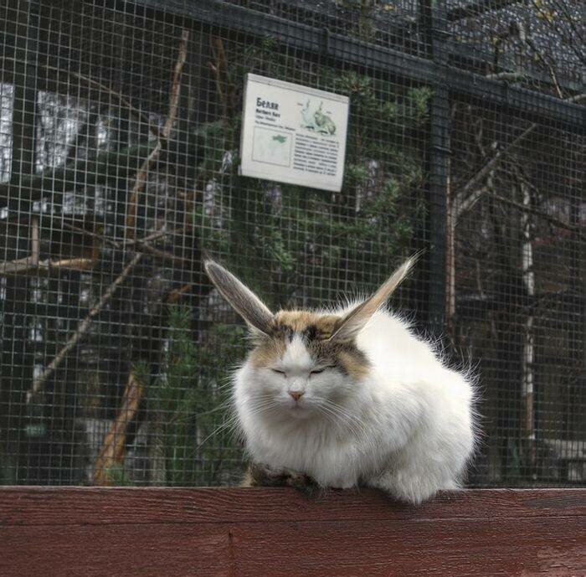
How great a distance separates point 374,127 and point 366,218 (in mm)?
368

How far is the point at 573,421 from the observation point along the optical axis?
11.7ft

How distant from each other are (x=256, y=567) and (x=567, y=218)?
2.98m

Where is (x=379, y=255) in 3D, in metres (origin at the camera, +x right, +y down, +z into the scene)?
(0.33, -0.12, 3.28)

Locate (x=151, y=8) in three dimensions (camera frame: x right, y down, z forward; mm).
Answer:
(-475, -935, 2869)

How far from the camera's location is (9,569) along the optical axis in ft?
2.98

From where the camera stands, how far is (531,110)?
3627 millimetres

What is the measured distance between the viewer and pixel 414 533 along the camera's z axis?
4.36 feet

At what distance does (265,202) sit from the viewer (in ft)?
10.3

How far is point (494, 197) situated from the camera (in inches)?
142

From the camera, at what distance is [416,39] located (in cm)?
338

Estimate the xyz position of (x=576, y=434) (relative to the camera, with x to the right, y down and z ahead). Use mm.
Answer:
(1178, 605, 3564)

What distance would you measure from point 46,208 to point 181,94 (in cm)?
65

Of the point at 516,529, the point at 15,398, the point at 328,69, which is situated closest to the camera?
the point at 516,529

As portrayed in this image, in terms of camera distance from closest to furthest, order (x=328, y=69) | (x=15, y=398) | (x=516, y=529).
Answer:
(x=516, y=529) → (x=15, y=398) → (x=328, y=69)

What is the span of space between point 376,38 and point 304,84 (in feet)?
1.20

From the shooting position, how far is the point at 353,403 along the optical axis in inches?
54.1

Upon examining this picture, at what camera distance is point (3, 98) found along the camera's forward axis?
272cm

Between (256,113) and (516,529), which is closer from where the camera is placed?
(516,529)

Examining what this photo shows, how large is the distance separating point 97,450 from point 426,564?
72.7 inches

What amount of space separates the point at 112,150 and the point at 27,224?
1.29ft

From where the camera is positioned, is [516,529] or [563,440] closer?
[516,529]
